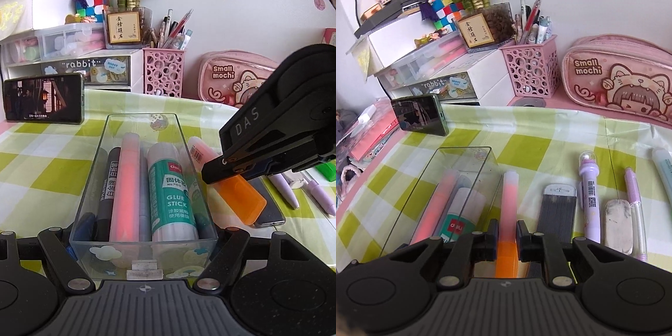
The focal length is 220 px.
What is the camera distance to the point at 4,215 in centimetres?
14.9

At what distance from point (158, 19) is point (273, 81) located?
379 mm

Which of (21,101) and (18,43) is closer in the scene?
(18,43)

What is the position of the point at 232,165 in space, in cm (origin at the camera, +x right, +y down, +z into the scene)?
(4.1, -0.2, 13.7)

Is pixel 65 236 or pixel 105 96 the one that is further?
pixel 105 96

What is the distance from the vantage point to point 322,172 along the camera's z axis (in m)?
0.236

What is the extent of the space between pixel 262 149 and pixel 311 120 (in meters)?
0.036

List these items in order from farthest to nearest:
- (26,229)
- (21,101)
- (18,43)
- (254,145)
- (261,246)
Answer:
(21,101) > (18,43) > (26,229) > (254,145) > (261,246)

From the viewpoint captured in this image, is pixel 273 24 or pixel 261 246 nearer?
pixel 261 246

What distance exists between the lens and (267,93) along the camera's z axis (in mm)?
90

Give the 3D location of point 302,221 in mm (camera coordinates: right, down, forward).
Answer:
(126, 48, 171)

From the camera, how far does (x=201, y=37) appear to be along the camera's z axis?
0.377m

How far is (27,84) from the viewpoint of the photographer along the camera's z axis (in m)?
0.277

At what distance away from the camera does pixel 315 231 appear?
16.0 centimetres

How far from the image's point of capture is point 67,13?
0.277 m

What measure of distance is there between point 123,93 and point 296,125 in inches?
9.90

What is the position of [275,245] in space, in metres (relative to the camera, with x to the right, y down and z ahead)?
(0.046, 0.032, 0.080)

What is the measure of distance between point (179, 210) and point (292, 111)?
0.282 ft

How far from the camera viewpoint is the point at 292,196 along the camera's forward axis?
183 millimetres

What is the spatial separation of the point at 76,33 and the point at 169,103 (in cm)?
17.0

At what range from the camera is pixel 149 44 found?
37.0 centimetres

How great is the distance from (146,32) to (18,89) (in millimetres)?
247

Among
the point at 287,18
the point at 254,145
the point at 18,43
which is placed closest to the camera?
the point at 254,145
